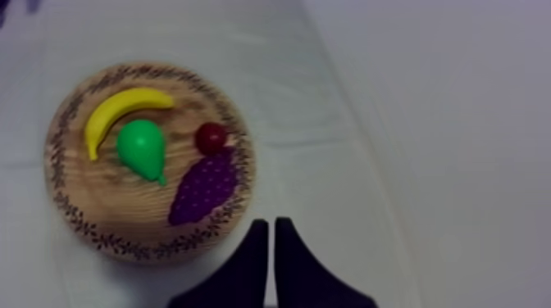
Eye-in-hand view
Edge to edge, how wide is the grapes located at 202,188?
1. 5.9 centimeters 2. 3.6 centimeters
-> 1
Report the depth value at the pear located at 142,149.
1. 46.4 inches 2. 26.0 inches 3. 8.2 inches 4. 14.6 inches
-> 4
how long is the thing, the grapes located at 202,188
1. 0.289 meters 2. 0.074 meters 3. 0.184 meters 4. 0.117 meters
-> 4
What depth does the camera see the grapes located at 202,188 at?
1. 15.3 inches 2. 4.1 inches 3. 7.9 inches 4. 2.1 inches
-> 1
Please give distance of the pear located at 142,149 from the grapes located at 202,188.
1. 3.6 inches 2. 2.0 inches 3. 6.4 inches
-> 1
